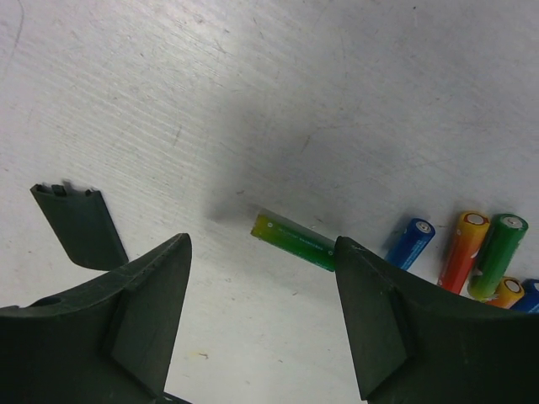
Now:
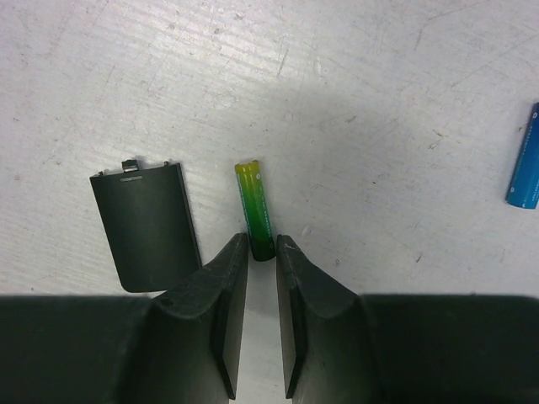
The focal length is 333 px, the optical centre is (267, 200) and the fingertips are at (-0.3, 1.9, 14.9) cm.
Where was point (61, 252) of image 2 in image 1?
[24, 225]
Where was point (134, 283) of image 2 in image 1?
[76, 260]
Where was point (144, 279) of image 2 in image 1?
[82, 260]
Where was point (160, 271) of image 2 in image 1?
[92, 258]
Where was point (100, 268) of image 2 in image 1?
[53, 242]
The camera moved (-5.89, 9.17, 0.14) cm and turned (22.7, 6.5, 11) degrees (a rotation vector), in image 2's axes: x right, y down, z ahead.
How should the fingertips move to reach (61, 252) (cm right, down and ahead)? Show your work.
Same point in image 1: (24, 225)
Lens distortion: small
With the camera's turn undone = (24, 225) rotated by (-22.7, -6.5, -11) degrees = (-61, 447)
Parallax in y = 447 - 252 = 195 px
Pixels from centre = 447 - 200 = 247 px
Depth = (focal length * move down - pixels from centre * move ahead) / parallax = (333 * 9.17 - 247 * 0.14) / 195 = (3053.61 - 34.58) / 195 = 3019.03 / 195 = 15.5 cm
Right of the camera ~ -9.8 cm
Down from the camera ~ 2.5 cm
Offset = (right, down, depth) - fingertips = (-9.8, 2.5, 15.5) - (-0.3, 1.9, 14.9) = (-9.5, 0.6, 0.6) cm
Between the fingers? no
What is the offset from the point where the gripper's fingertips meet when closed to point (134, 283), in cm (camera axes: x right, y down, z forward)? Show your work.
Same point in image 1: (76, 260)
Lens distortion: small
With the camera's turn undone = (76, 260) rotated by (-22.7, -6.5, -11) degrees = (8, 483)
Parallax in y = 483 - 283 = 200 px
Pixels from centre = 483 - 200 = 283 px
Depth = (focal length * move down - pixels from centre * move ahead) / parallax = (333 * 9.17 - 283 * 0.14) / 200 = (3053.61 - 39.62) / 200 = 3013.99 / 200 = 15.1 cm
Right of the camera = (x - centre x) * depth / focal length = (134 - 267) * 15.1 / 333 = -6.0 cm
Down from the camera = (y - centre y) * depth / focal length = (283 - 200) * 15.1 / 333 = 3.8 cm
Offset = (right, down, depth) - fingertips = (-6.0, 3.8, 15.1) - (-0.3, 1.9, 14.9) = (-5.7, 1.9, 0.2) cm
Between the fingers? no
